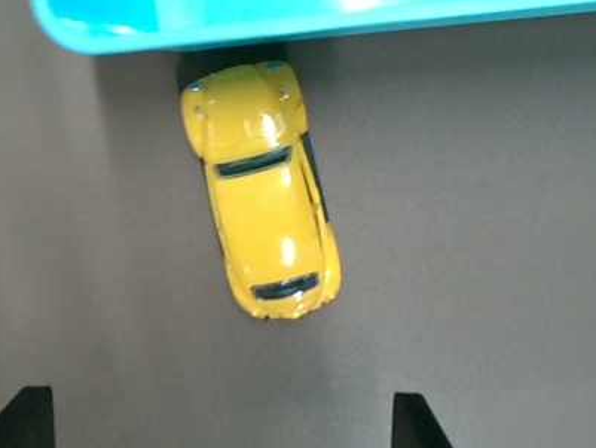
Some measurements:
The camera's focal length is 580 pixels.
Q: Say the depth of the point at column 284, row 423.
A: 0.269 metres
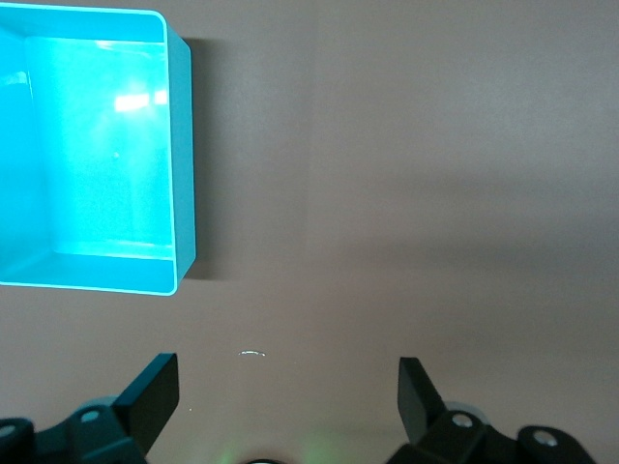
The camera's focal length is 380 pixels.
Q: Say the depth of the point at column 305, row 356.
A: 0.599 metres
